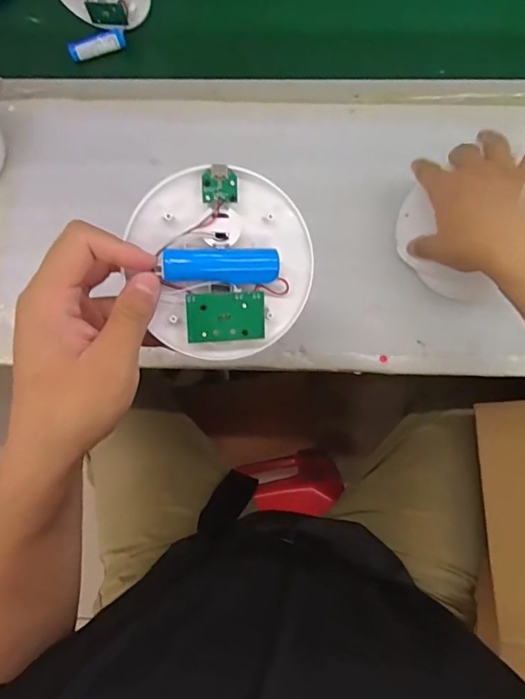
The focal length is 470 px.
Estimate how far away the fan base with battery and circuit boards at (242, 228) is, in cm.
27.5
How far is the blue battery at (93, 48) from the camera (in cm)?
56.3
